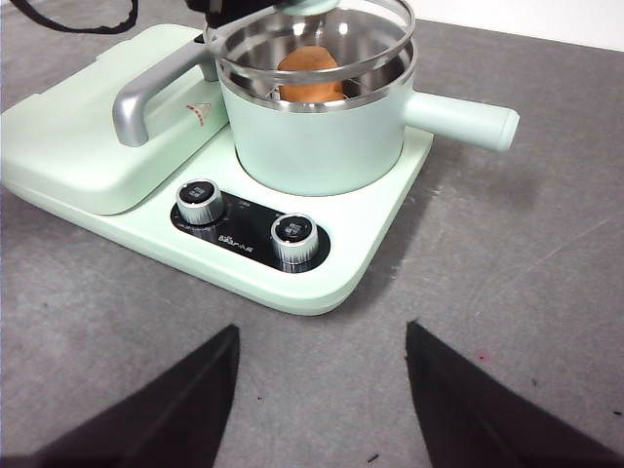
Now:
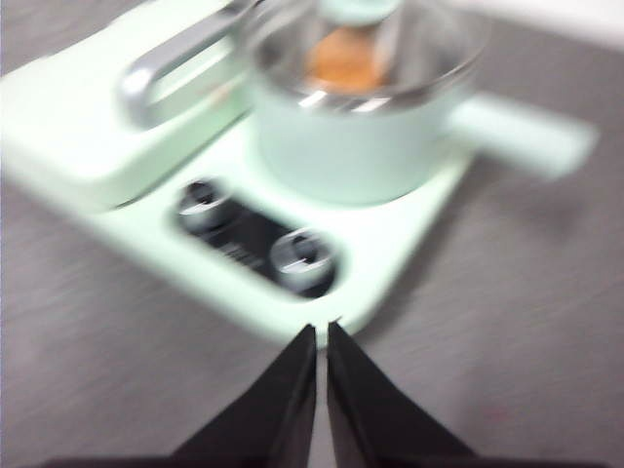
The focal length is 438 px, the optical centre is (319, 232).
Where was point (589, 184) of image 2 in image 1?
[540, 161]
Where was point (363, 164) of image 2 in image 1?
[334, 154]
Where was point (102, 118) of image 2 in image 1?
[100, 138]
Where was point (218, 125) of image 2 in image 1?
[204, 137]
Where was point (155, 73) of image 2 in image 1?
[141, 97]
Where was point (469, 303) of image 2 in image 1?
[443, 271]
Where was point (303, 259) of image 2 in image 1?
[291, 239]
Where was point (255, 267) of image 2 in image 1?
[251, 251]
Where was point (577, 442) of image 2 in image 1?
[548, 376]
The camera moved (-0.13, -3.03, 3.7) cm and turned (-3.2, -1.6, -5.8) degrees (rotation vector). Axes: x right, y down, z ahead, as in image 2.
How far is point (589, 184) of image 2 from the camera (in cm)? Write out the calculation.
Match in image 1: (540, 161)
Lens distortion: small
Corrected for the turn = (540, 161) rotated by (3.2, 1.6, 5.8) degrees = (565, 158)
Shift in y = 158 - 184 = -26 px
Pixels from centre = 158 - 232 = -74 px
Depth = (focal length * move down - pixels from centre * move ahead) / shift = (438 * (-3.03) - (-74) * 3.7) / (-26) = (-1327.14 - (-273.8)) / (-26) = -1053.34 / (-26) = 40.5 cm
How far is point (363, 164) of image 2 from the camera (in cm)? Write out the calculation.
Match in image 1: (334, 154)
Lens distortion: small
Corrected for the turn = (334, 154) rotated by (3.2, 1.6, 5.8) degrees = (356, 131)
Shift in y = 131 - 164 = -33 px
Pixels from centre = 131 - 232 = -101 px
Depth = (focal length * move down - pixels from centre * move ahead) / shift = (438 * (-3.03) - (-101) * 3.7) / (-33) = (-1327.14 - (-373.7)) / (-33) = -953.44 / (-33) = 28.9 cm
